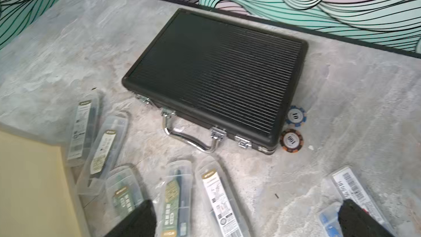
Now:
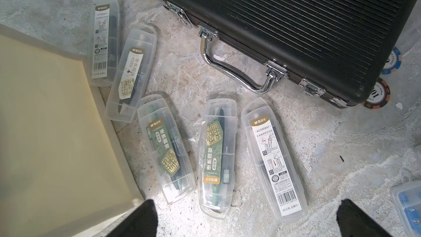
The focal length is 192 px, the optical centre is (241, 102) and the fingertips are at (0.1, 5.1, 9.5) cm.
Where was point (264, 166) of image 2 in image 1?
[213, 212]
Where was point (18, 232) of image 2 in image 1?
out of view
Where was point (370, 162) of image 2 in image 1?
[298, 194]
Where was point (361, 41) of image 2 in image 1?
[268, 107]
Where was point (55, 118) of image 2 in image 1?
[29, 195]
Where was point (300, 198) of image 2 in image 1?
[245, 236]
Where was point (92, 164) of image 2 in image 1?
[55, 236]
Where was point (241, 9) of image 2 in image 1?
[190, 95]
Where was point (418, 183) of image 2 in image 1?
[334, 205]
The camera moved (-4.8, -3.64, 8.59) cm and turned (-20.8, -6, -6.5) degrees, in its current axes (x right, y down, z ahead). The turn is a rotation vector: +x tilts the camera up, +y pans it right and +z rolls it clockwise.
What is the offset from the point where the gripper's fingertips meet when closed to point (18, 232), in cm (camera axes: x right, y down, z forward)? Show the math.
In image 1: out of view, so can't triangulate
Depth by eye ~ 15.1 cm
Right of the camera ~ -17.7 cm
Down from the camera ~ 9.6 cm
From the fingertips = (right, down, depth) - fingertips = (-17.7, 9.6, 15.1) - (0.1, 5.1, 9.5) = (-17.8, 4.5, 5.6) cm
Would closing now pinch that exact spot? no
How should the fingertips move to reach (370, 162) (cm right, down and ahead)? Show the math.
In image 1: (298, 194)
Lens distortion: small
Corrected for the turn = (298, 194) rotated by (20.8, 6, 6.5) degrees = (307, 126)
Shift in x = 307 - 370 = -63 px
Pixels from centre = 307 - 241 = 66 px
Depth = (focal length * move right - pixels from centre * move ahead) / shift = (192 * (-4.8) - 66 * 8.59) / (-63) = (-921.6 - 566.94) / (-63) = -1488.54 / (-63) = 23.6 cm
Right of the camera ~ 15.8 cm
Down from the camera ~ 6.9 cm
From the fingertips = (right, down, depth) - fingertips = (15.8, 6.9, 23.6) - (0.1, 5.1, 9.5) = (15.7, 1.8, 14.1) cm
Would closing now pinch that exact spot? no
